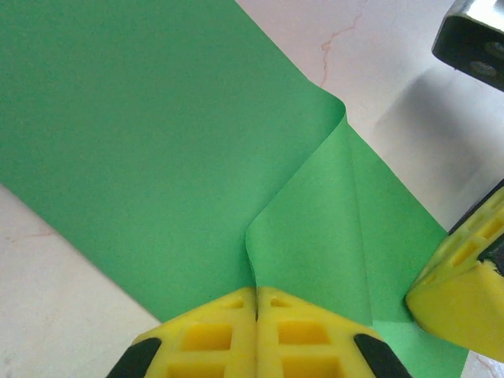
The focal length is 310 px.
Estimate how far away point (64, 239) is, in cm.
8.1
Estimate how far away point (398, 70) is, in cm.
14.2
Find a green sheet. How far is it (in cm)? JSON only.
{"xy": [156, 118], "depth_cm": 9.7}
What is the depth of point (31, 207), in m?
0.080
